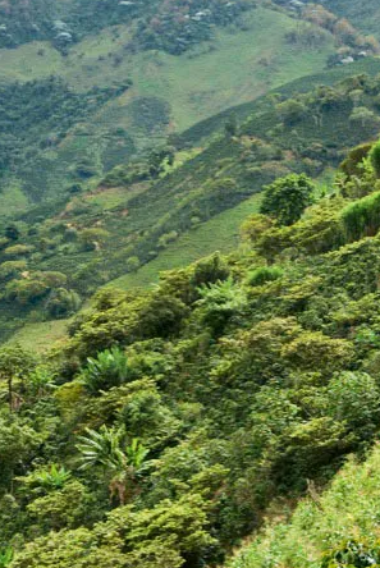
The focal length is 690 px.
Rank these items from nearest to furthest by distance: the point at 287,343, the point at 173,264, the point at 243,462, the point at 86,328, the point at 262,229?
the point at 243,462 < the point at 287,343 < the point at 86,328 < the point at 262,229 < the point at 173,264

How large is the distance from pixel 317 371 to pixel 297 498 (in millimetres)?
3814

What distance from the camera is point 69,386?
21658 millimetres

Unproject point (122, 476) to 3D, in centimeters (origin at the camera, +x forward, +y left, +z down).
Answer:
(1605, 161, 458)

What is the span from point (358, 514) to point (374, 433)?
346 cm

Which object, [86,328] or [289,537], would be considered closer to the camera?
[289,537]

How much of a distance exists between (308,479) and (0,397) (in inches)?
583

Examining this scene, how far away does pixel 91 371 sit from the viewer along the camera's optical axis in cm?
2132

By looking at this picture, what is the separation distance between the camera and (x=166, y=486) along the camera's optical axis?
14.8 metres

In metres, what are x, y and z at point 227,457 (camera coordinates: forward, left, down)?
(14.72, -0.81, 3.78)

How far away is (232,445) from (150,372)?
644cm

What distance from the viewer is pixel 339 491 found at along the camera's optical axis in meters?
11.0

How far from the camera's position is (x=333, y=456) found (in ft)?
42.1

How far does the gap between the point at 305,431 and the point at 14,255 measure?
69.1 metres

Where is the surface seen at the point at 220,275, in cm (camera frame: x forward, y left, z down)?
(2754, -124, -31)

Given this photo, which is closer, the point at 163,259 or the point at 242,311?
the point at 242,311

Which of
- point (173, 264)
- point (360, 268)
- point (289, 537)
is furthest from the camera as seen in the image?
point (173, 264)

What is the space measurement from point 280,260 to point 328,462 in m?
15.6

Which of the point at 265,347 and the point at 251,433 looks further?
the point at 265,347

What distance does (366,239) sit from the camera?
22257 mm

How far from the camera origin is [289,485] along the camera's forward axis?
42.6 feet

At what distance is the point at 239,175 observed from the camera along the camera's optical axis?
2821 inches

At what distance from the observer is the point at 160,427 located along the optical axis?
17568mm
